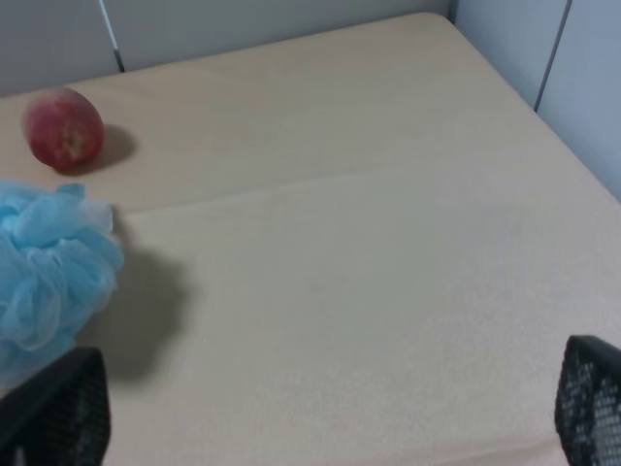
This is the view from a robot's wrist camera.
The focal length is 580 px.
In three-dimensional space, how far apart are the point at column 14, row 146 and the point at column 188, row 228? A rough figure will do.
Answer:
219 mm
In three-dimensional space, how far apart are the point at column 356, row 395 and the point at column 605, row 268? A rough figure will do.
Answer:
213 mm
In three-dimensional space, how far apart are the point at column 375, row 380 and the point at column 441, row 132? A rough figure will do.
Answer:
265 mm
